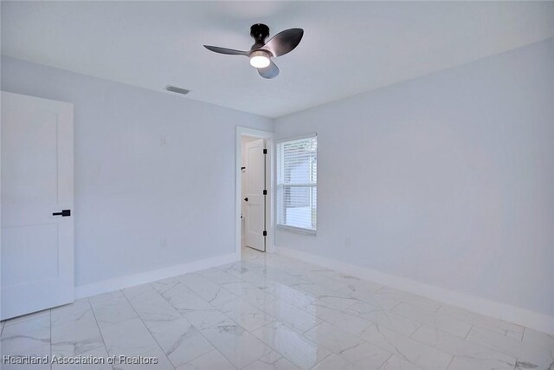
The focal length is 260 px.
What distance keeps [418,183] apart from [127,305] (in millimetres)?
3449

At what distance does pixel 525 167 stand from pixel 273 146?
3.41 metres

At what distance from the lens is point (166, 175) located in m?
3.53

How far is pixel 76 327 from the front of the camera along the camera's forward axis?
89.7 inches

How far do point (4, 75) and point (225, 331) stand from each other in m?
3.19

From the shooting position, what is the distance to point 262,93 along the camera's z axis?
3.46 metres

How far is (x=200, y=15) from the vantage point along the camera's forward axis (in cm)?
192

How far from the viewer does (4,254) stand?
7.82 feet

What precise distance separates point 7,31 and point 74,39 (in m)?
0.48

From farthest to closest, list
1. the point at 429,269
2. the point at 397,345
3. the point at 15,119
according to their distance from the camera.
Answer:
the point at 429,269 → the point at 15,119 → the point at 397,345

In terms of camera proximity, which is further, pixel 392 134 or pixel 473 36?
pixel 392 134

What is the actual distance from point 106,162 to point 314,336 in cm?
291

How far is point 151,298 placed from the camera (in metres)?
2.87

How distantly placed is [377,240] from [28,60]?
14.2 ft

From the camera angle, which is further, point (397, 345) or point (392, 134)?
point (392, 134)

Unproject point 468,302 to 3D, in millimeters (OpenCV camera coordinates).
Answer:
(1942, 1193, 2637)

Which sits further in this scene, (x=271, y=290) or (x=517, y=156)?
(x=271, y=290)

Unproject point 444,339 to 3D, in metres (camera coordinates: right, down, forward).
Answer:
(1.37, 1.26, 2.13)

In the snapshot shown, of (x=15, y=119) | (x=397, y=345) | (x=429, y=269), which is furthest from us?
(x=429, y=269)

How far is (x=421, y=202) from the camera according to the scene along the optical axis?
298cm

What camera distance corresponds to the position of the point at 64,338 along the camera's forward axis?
6.97ft

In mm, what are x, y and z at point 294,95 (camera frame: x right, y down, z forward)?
(243, -1222, 3568)

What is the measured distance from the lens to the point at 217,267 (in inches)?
156
